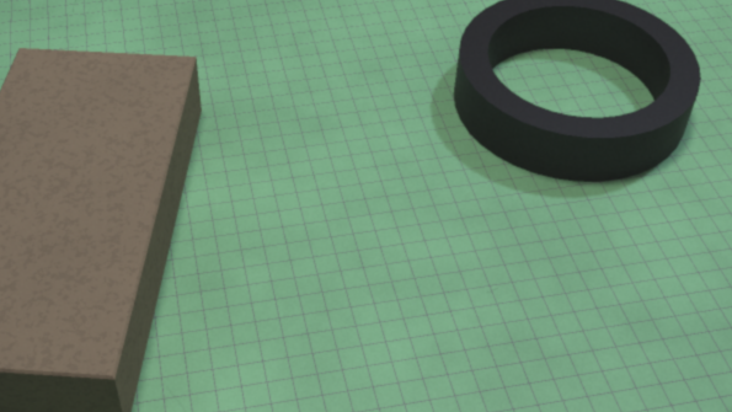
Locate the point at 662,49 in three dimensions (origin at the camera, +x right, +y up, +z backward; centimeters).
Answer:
(12.7, 6.7, -44.7)

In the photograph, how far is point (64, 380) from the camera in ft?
1.027

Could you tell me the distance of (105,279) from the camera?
33.7cm

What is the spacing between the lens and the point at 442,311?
37.3 cm

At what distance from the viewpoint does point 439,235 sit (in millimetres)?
399

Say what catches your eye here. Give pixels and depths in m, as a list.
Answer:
- box (52, 246): 0.346 m

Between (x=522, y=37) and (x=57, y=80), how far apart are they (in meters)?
0.207

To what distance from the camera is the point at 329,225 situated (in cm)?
40.0

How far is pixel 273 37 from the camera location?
0.483 m

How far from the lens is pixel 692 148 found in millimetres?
439

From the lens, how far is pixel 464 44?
1.456 feet

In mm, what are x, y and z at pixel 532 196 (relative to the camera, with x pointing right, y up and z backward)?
(66, 4, -416)

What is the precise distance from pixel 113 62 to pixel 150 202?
0.274 ft
